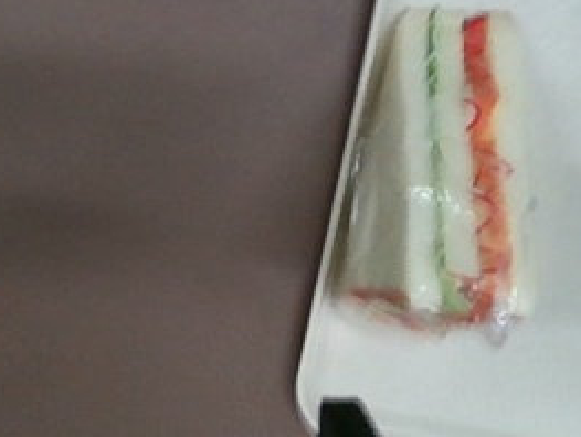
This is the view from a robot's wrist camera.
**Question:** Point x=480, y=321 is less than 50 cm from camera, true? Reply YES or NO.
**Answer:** YES

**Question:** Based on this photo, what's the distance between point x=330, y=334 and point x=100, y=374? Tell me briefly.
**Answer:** Approximately 11.5 cm.

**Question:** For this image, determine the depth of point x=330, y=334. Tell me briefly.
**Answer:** The camera is 42.6 cm from point x=330, y=334.

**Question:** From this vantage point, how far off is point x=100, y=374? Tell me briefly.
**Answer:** Somewhere near 42.6 cm.

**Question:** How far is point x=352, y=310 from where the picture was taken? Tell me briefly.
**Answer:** It's roughly 42.3 cm from the lens.

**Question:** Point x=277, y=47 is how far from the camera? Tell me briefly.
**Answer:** That's 39.4 cm.

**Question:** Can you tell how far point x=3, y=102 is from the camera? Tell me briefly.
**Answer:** 39.1 cm or so.

